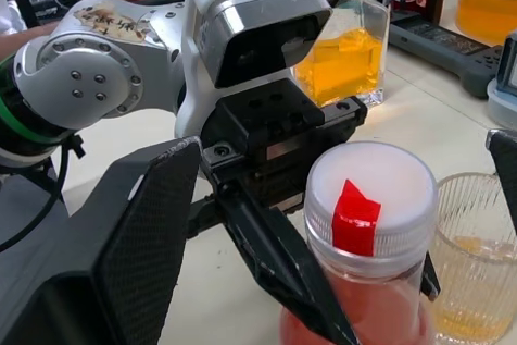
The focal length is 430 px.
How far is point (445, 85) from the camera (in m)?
0.520
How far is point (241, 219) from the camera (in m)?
0.167
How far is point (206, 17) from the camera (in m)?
0.147
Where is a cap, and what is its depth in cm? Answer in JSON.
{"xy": [370, 202], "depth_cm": 12.6}
